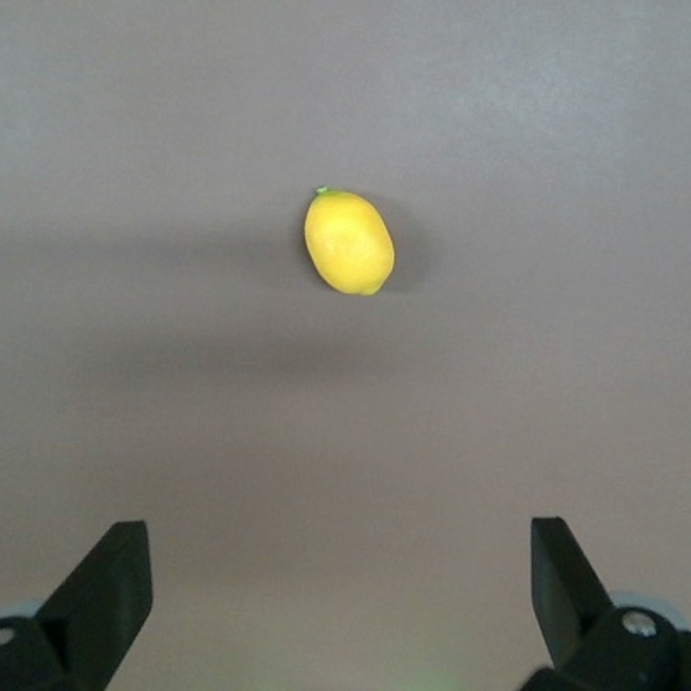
I want to know how far the lemon is from the camera.
1: 0.513 m
2: 0.152 m
3: 0.279 m
=> 1
Tell me whether the lemon is above or below the gripper axis in the wrist view, and how far.
1: up by 0.056 m
2: down by 0.056 m
=> 1
